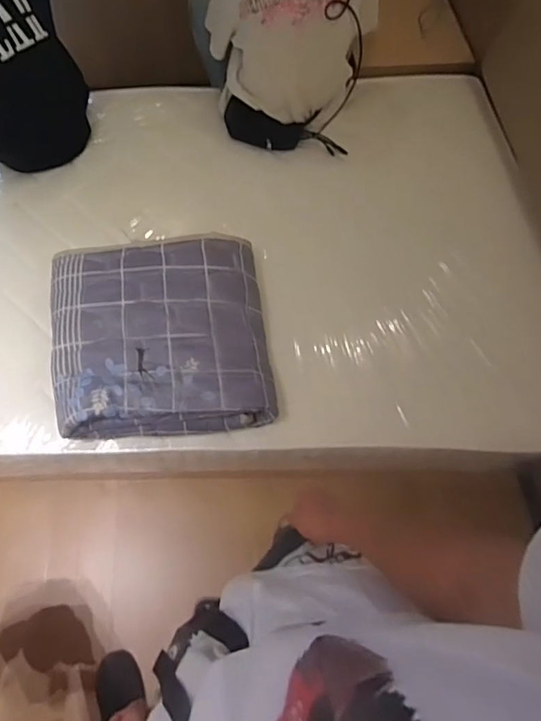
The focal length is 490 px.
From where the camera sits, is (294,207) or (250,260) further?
(294,207)

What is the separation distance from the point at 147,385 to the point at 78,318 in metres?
0.228

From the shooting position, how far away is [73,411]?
0.946m

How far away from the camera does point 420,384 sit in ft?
4.045

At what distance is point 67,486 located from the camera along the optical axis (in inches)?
61.33

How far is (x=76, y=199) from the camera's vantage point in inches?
51.21

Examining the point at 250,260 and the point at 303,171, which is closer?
the point at 250,260

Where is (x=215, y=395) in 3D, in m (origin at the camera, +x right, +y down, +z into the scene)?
(-0.116, 0.062, 1.022)

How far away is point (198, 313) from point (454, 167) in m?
0.962

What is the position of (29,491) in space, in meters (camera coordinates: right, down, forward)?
(-0.758, 0.400, 1.540)

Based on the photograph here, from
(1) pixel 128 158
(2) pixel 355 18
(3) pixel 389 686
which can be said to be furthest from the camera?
(1) pixel 128 158

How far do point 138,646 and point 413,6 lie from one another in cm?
226.6

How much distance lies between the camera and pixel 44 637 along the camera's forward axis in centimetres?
143.4

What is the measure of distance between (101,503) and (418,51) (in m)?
1.929

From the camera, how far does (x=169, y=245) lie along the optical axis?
1152 mm

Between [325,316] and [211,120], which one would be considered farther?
[211,120]

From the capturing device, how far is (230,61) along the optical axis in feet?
4.367

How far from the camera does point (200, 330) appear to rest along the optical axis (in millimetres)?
1070

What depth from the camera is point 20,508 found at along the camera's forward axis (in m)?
1.532

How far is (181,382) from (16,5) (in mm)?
963

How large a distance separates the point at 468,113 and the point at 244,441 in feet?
3.961

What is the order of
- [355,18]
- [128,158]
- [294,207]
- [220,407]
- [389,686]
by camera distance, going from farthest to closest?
[294,207]
[128,158]
[355,18]
[220,407]
[389,686]

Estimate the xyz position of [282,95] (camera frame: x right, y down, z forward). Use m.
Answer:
(0.038, -0.737, 1.279)
